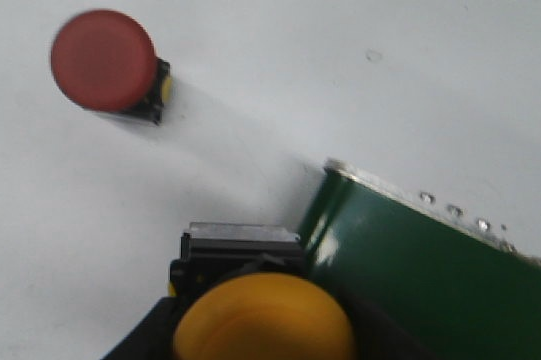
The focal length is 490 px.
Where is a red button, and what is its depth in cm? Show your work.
Pixel: (103, 54)
Endpoints: (51, 61), (156, 61)
Apparent span = 156 - 51 = 105 px
Actual span ≈ 3.7 cm
Depth = focal length * actual span / apparent span = 490 * 3.7 / 105 = 17.3 cm
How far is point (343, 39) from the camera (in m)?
0.267
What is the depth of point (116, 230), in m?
0.260
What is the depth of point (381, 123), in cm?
27.2
